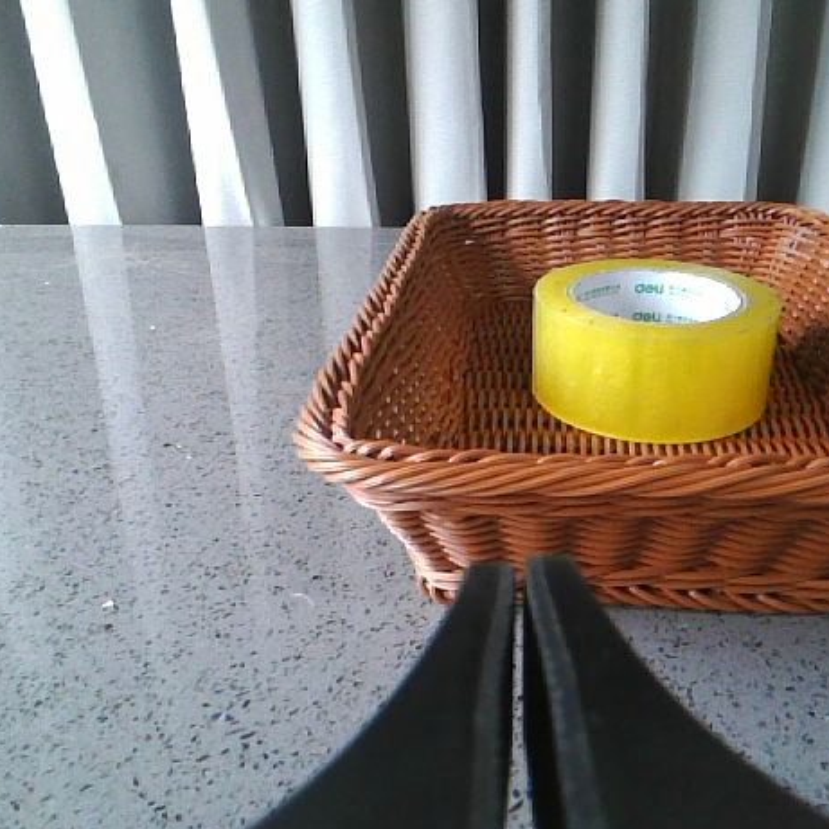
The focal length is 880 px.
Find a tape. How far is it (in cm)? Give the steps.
Location: (651, 346)
Endpoints: (533, 350), (774, 350)
Size in the image = 774 - 533 = 241 px
True size: about 10.8 cm
Distance from the camera = focal length * true size / size in the image = 880 * 10.8 / 241 = 39.4 cm
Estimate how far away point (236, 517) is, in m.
0.348
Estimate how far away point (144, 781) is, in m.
0.235
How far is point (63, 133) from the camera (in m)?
0.730
